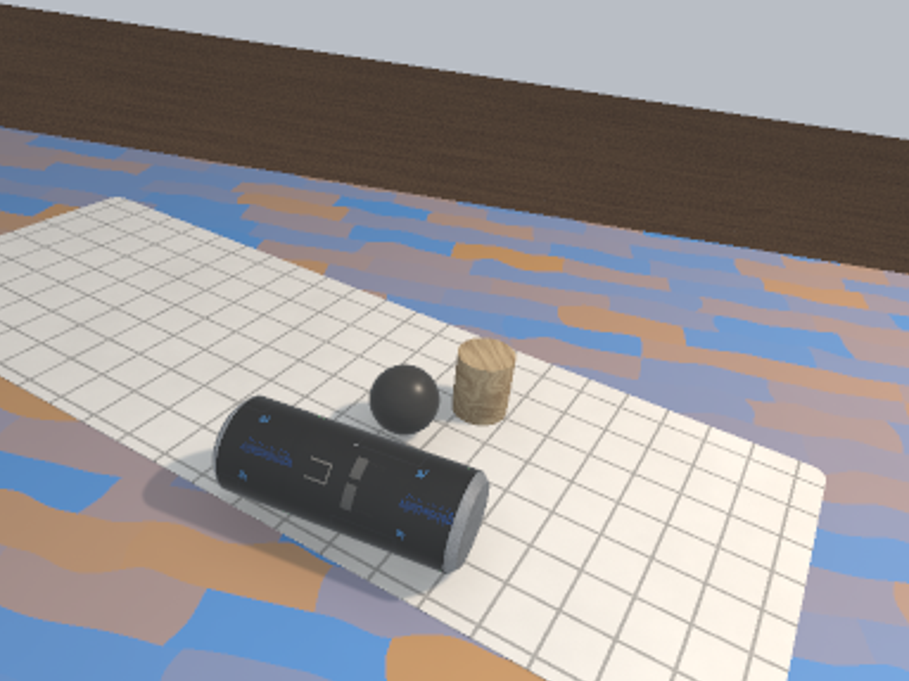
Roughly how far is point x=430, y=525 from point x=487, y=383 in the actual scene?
0.127 meters
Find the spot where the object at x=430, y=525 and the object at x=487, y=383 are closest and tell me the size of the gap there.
0.076 meters
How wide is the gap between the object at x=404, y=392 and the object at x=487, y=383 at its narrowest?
0.015 meters
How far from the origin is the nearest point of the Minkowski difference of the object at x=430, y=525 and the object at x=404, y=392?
0.032 meters
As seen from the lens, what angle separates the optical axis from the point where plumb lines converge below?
57°
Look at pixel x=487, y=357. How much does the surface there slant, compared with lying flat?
1°
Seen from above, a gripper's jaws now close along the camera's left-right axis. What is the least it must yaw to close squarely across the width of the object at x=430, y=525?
72°
